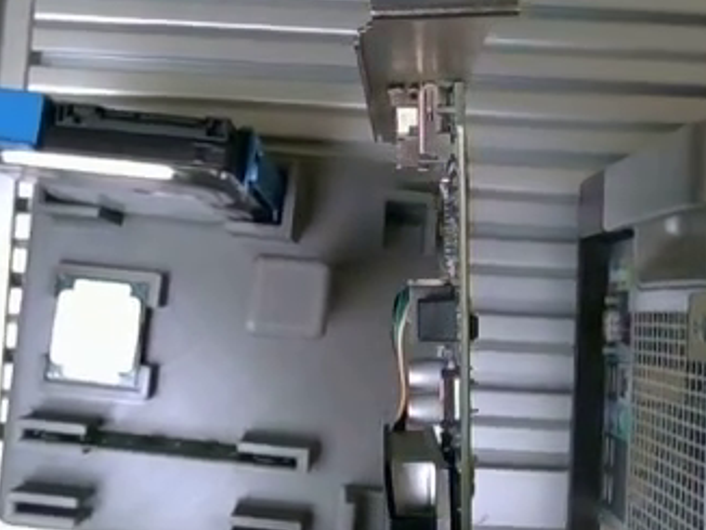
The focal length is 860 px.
Let me know whether the spot at x=63, y=9 is farther from the camera than 0.2 m. Answer yes or no.

yes

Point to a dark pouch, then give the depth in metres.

I can't tell, because I don't see any dark pouch.

